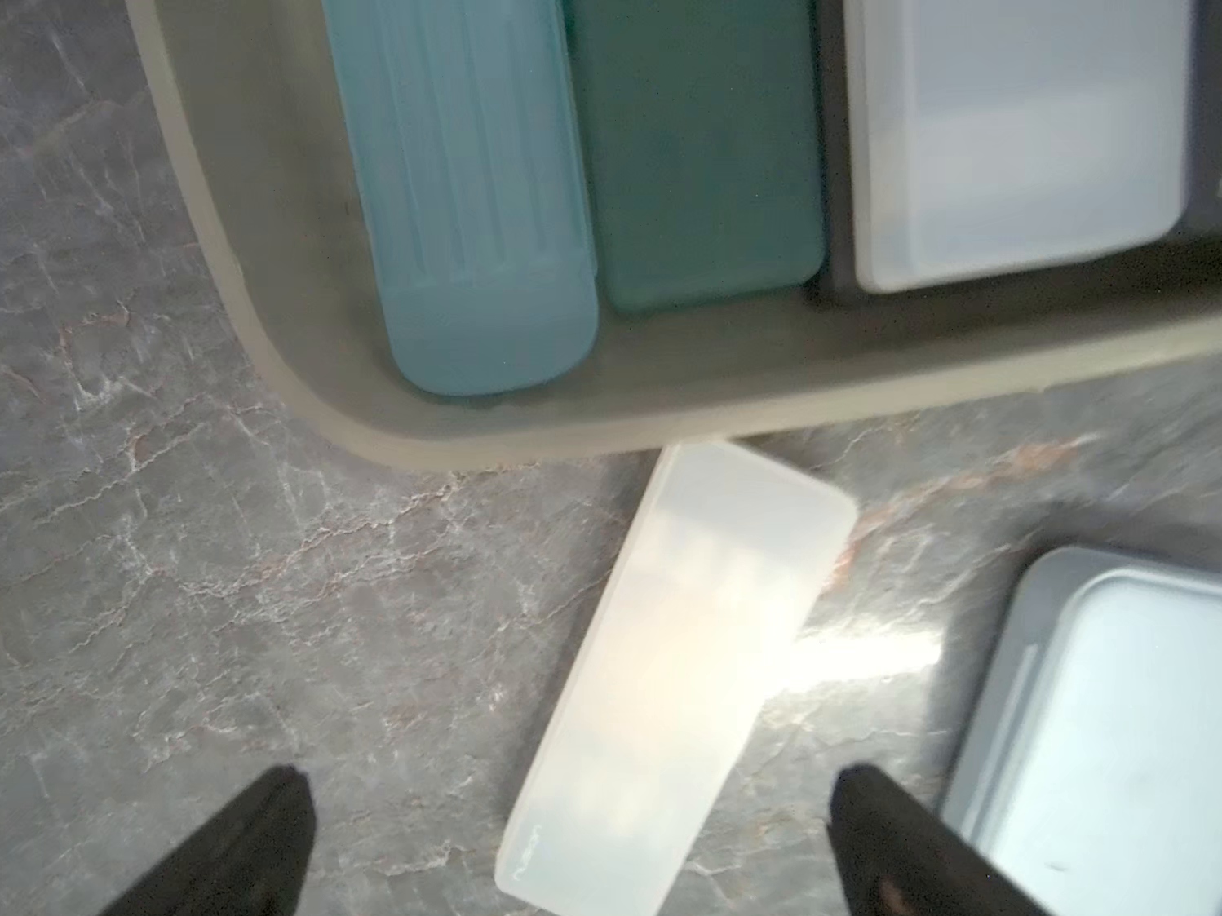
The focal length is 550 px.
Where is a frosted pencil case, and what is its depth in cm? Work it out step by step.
Location: (671, 694)
Edge pixels: (578, 650), (753, 725)
Apparent size = sqrt((753 - 578)^2 + (725 - 650)^2) = 190 px
Physical size ≈ 7.1 cm
Distance = focal length * physical size / apparent size = 550 * 7.1 / 190 = 20.6 cm
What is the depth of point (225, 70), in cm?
16.1
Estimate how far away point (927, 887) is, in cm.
7.1
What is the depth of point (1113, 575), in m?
0.18
